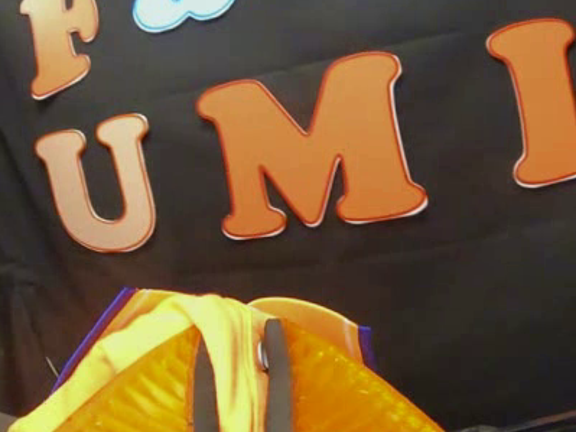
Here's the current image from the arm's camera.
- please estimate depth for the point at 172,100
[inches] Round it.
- about 33 inches
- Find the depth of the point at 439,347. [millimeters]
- about 840 millimeters
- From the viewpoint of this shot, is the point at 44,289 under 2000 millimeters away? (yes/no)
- yes
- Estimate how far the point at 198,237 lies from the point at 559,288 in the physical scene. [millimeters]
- about 709 millimeters
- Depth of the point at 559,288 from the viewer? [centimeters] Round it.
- about 77 centimeters
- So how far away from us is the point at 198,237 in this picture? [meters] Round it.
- about 0.90 meters
